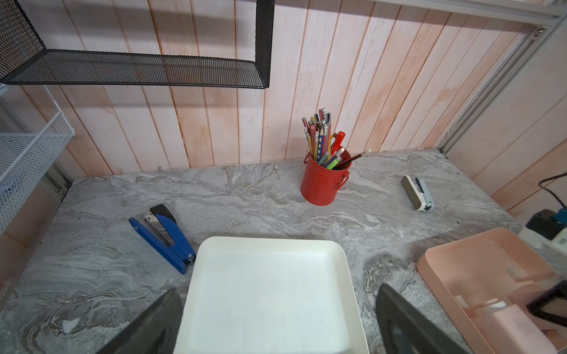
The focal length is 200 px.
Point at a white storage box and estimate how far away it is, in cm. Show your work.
Position in the image: (270, 291)
Edges: (187, 295), (354, 295)
Span in the image = 354 - 187 = 167 px
Actual span ~ 27.1 cm
Distance from the camera = focal length * actual span / span in the image = 200 * 27.1 / 167 = 32.5 cm
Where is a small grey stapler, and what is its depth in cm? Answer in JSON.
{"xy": [417, 193], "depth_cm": 50.5}
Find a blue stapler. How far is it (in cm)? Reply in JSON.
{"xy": [165, 236], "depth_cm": 37.1}
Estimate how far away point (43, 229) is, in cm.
38.3
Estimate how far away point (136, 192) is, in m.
0.455
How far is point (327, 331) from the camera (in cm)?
31.7
